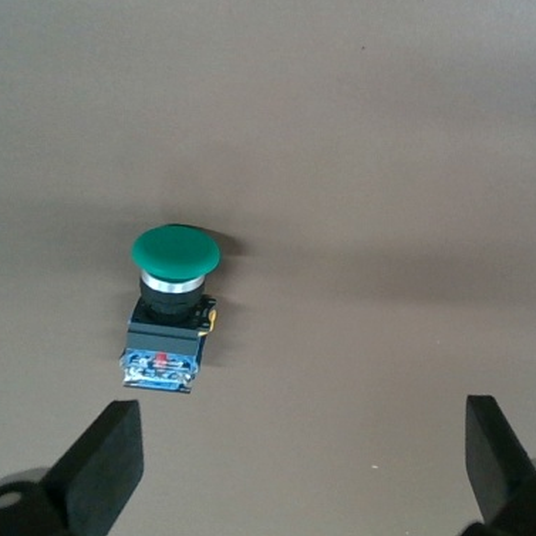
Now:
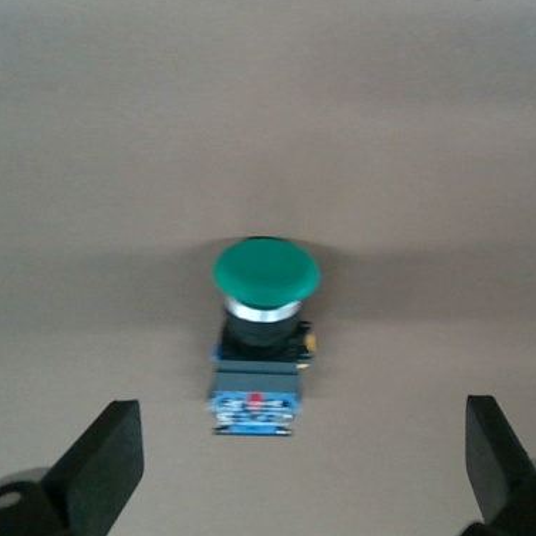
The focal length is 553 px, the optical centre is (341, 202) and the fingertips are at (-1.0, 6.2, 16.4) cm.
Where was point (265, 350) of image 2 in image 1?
[172, 317]
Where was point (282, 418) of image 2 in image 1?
[183, 377]
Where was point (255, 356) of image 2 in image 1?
[162, 321]
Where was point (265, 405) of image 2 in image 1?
[169, 365]
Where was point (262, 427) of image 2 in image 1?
[166, 383]
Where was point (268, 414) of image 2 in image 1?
[171, 372]
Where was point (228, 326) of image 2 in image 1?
[140, 294]
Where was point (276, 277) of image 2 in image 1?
[184, 256]
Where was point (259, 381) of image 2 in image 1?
[165, 343]
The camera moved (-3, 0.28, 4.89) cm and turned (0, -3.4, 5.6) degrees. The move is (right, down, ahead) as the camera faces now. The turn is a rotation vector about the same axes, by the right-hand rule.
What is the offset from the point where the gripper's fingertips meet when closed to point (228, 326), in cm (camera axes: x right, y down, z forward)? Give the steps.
Same point in image 1: (140, 294)
Lens distortion: small
Corrected for the turn = (140, 294) rotated by (0, 3.4, -5.6) degrees = (186, 309)
Shift in x = 186 - 228 = -42 px
Pixels from centre = 186 - 341 = -155 px
Depth = (focal length × move right - pixels from centre × move ahead) / shift = (553 × (-3) - (-155) × 4.89) / (-42) = (-1659 - (-757.95)) / (-42) = -901.05 / (-42) = 21.5 cm
Right of the camera = (x - centre x) × depth / focal length = (228 - 341) × 21.5 / 553 = -4.4 cm
Down from the camera = (y - centre y) × depth / focal length = (326 - 202) × 21.5 / 553 = 4.8 cm
Offset = (right, down, depth) - fingertips = (-4.4, 4.8, 21.5) - (-1.0, 6.2, 16.4) = (-3.4, -1.4, 5.1) cm
If I closed now, would that point be between the fingertips? no
